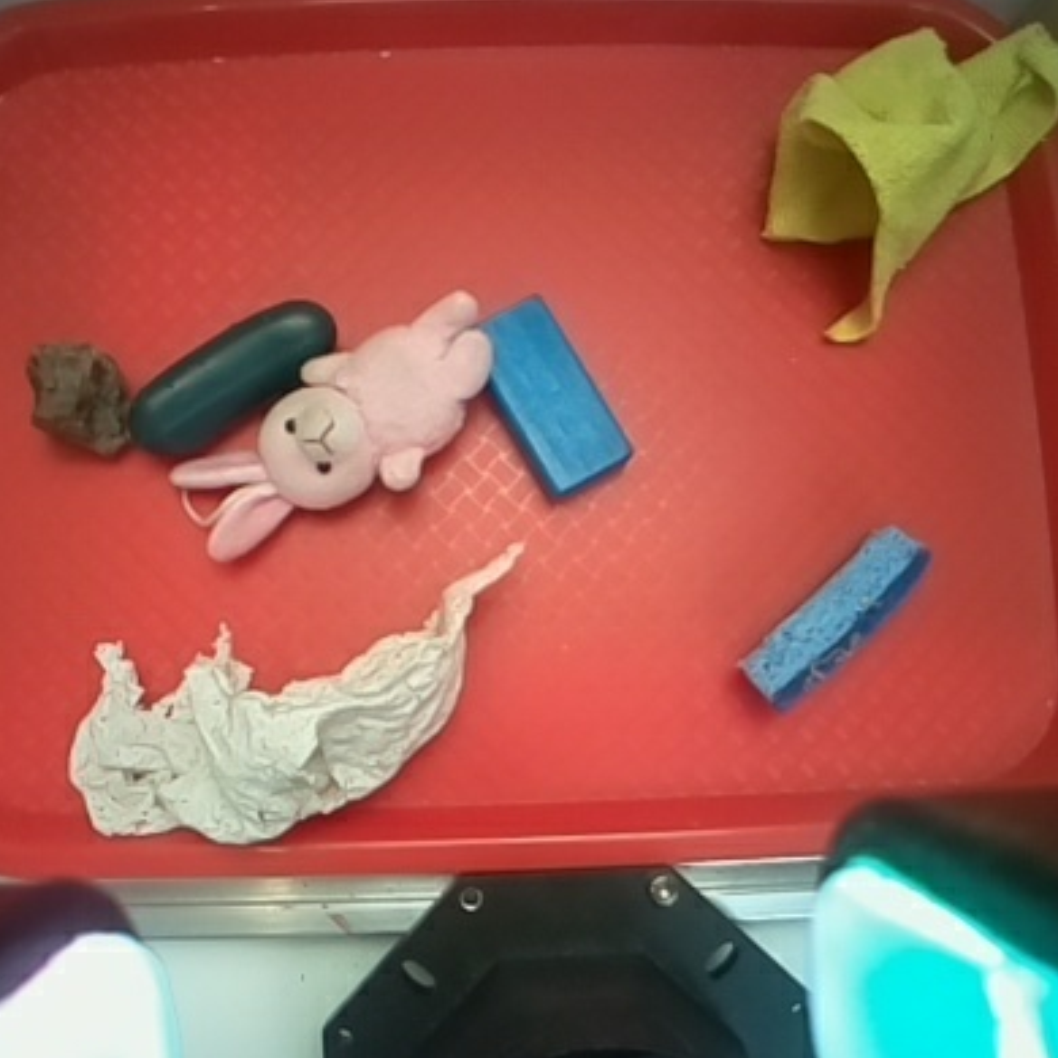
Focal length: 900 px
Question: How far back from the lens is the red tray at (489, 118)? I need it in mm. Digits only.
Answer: 311

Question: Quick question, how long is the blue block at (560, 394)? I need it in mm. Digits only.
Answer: 64

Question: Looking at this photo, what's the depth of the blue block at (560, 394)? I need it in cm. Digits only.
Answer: 29.1

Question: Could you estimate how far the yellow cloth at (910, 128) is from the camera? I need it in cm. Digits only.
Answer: 25.1

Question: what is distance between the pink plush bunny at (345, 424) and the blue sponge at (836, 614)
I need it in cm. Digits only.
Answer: 16.2

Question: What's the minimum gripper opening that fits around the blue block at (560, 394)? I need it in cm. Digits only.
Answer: 3.1

